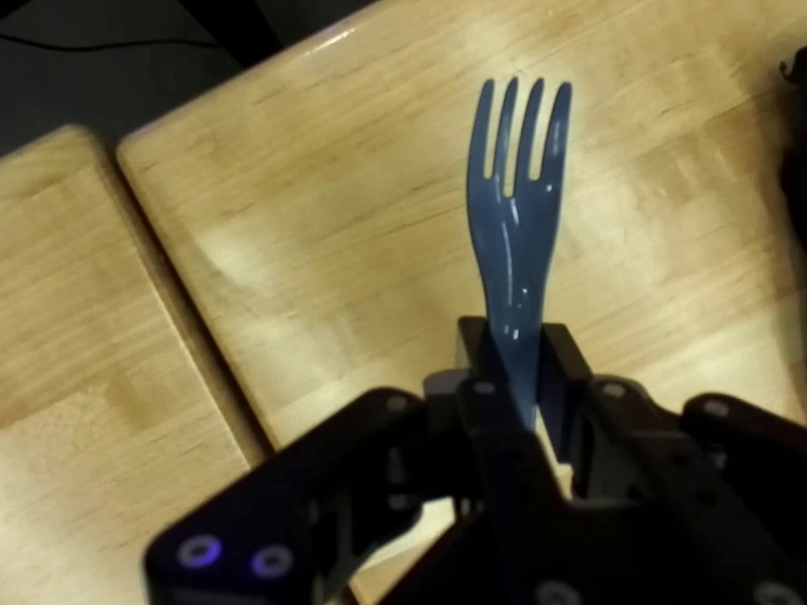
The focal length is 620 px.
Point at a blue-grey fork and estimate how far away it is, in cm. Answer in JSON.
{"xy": [518, 218], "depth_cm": 16.2}
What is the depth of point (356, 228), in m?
0.25
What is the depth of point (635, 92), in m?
0.24
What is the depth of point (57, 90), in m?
1.06
